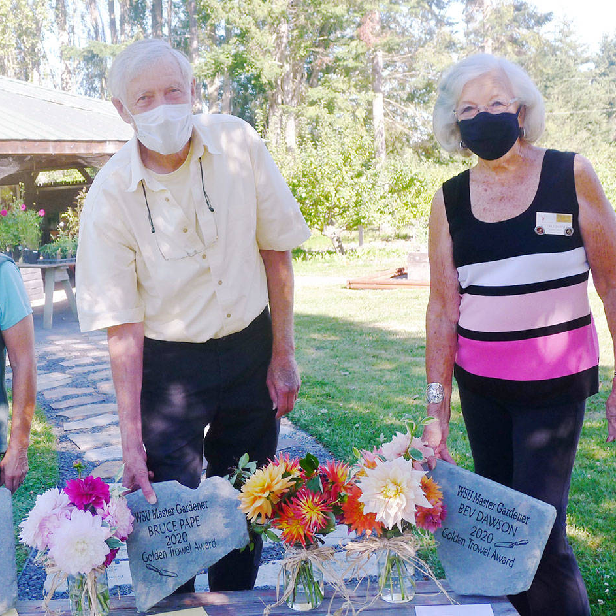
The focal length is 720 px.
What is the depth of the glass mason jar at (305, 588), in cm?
172.2
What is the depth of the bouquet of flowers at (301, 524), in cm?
170.6
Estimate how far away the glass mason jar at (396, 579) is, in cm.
173.7
